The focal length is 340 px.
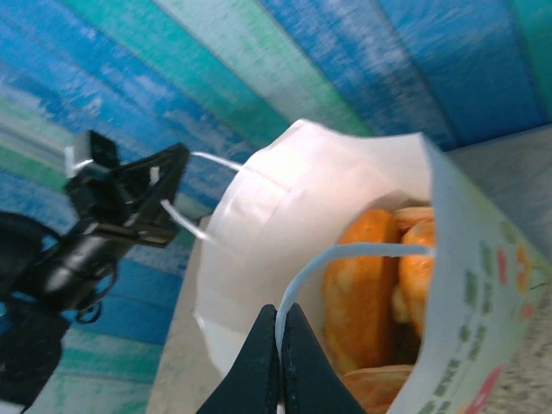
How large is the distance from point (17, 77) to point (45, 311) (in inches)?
16.42

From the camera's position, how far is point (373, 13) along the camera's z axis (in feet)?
1.090

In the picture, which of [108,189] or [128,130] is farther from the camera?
[128,130]

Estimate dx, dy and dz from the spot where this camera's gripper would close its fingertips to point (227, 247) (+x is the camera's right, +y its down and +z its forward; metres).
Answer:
(-0.042, 0.003, 0.187)

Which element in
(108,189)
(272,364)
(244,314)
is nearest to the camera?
(272,364)

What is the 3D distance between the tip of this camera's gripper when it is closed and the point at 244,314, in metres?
0.187

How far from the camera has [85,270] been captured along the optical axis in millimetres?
319

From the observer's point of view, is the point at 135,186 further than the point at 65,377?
No

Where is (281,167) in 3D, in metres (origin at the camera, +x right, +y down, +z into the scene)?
(0.004, -0.031, 0.278)

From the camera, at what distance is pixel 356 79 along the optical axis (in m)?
0.408

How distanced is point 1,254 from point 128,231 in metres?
0.102

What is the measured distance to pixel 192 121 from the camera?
54.4 centimetres

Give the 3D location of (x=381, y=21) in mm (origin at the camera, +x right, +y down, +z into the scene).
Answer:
(106, -185, 338)

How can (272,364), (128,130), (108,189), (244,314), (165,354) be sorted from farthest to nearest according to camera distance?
(165,354), (128,130), (108,189), (244,314), (272,364)

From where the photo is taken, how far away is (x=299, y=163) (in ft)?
0.903

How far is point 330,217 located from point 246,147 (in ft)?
1.042

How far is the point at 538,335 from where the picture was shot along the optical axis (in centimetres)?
31.1

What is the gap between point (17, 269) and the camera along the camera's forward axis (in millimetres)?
294

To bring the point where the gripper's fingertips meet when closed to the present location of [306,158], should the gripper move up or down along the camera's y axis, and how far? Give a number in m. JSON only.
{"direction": "up", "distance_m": 0.070}

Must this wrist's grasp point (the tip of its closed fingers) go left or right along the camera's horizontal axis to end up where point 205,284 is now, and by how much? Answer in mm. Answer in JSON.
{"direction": "left", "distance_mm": 59}

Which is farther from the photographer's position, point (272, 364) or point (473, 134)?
point (473, 134)

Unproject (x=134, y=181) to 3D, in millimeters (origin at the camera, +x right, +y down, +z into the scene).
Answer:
(-137, -23, 328)

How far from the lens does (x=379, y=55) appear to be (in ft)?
1.226

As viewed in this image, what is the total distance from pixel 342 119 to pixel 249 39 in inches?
6.59

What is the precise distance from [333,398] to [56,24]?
0.531m

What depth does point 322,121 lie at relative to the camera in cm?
48.5

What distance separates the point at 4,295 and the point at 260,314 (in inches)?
12.48
